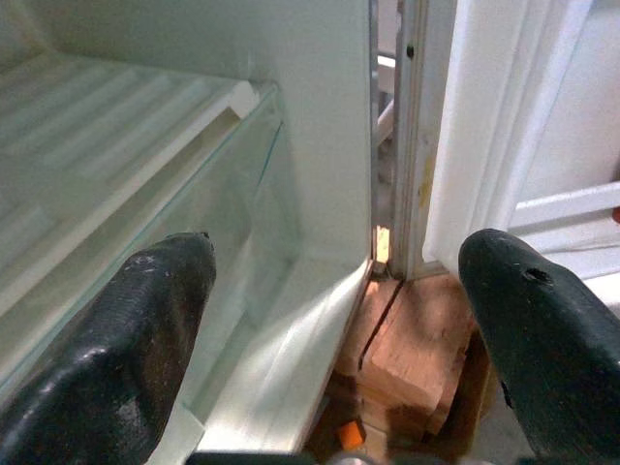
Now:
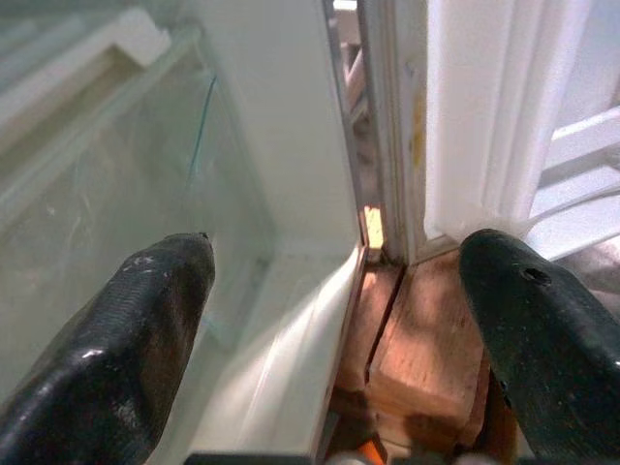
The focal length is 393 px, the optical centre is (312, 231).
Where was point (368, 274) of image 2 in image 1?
[372, 283]
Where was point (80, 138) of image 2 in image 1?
[199, 167]
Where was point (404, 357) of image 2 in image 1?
[392, 353]
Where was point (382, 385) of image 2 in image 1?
[371, 373]
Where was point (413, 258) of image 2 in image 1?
[410, 275]
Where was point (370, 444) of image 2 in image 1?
[353, 424]
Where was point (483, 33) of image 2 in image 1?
[478, 131]
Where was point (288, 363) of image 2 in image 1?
[302, 343]
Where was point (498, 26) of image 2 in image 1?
[487, 130]
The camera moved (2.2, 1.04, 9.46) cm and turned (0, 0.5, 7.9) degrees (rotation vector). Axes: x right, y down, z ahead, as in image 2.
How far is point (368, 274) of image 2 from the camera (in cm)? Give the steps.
Match in image 1: (372, 283)
Lens distortion: small
Without the rotation = (372, 283) rotated by (0, -0.5, -7.9) degrees = (375, 274)
Disparity in x = 375 - 368 = 7 px, too small to triangulate
Estimated depth ~ 43.1 cm
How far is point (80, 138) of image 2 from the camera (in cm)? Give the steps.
Match in image 1: (199, 167)
Lens distortion: small
Without the rotation = (199, 167) rotated by (0, -0.5, -7.9) degrees = (188, 183)
Disparity in x = 188 - 80 = 108 px
Pixels from centre = 188 - 312 = -124 px
Depth = (focal length * move right - pixels from centre * move ahead) / disparity = (393 * 2.2 - (-124) * 9.46) / 108 = (864.6 - (-1173.04)) / 108 = 2037.64 / 108 = 18.9 cm
